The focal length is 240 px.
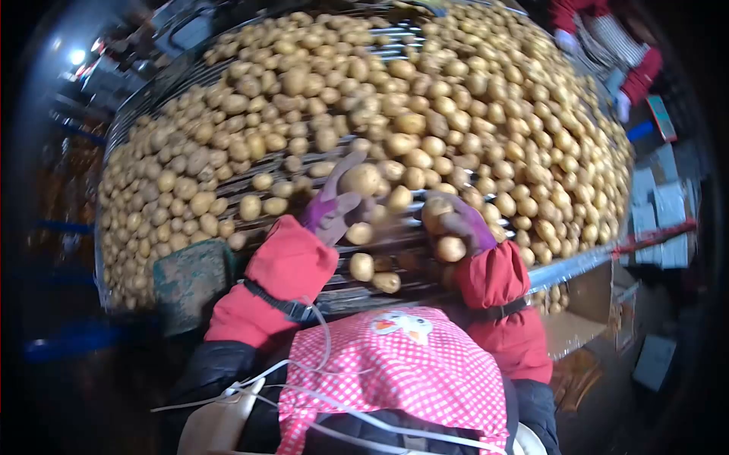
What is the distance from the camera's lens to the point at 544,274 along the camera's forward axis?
0.42m

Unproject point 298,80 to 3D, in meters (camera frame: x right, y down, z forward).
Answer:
(-0.133, -0.328, 0.419)

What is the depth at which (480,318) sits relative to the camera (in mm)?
315

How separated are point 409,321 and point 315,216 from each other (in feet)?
0.59

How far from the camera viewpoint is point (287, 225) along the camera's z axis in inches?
12.52

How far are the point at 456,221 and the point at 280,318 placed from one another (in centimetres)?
28.0

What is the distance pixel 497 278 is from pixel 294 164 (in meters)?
0.43

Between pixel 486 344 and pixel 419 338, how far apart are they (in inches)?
5.65

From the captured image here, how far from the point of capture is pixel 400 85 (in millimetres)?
458

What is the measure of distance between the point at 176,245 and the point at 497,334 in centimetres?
66.5

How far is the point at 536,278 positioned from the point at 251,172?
2.360 feet

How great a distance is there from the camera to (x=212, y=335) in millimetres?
255

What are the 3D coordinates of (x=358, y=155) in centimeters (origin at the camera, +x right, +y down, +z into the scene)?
(-0.2, -11.0, 32.4)

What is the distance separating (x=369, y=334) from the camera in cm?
19.3

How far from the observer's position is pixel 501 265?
11.03 inches

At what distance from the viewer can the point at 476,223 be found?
1.021 ft

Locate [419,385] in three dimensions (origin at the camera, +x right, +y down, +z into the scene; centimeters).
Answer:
(4.2, 10.9, 13.6)

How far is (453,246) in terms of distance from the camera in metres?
0.31
